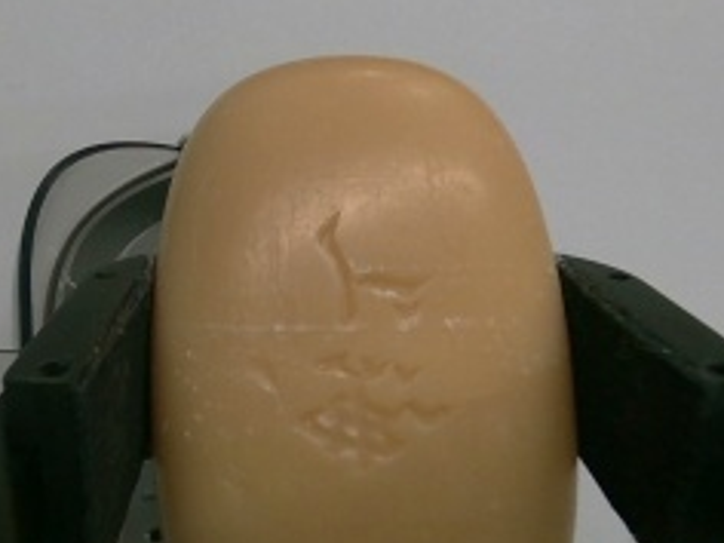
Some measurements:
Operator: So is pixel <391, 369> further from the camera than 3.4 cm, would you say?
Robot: Yes
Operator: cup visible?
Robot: No
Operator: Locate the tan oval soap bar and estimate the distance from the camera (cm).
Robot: <363, 357>, 7.9 cm
